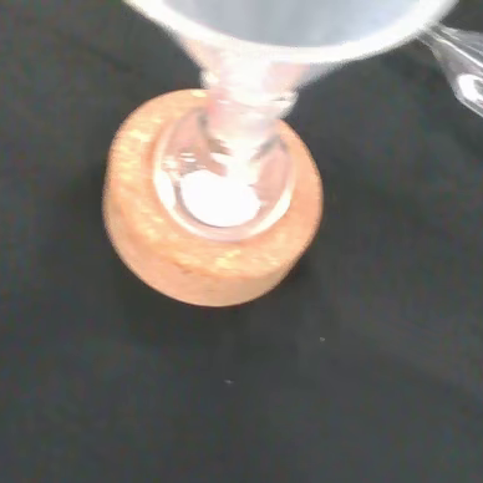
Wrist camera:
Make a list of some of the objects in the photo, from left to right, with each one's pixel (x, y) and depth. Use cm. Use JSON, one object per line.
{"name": "cork ring stand", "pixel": [183, 265], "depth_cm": 26.2}
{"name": "clear plastic funnel", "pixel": [223, 169], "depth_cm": 25.5}

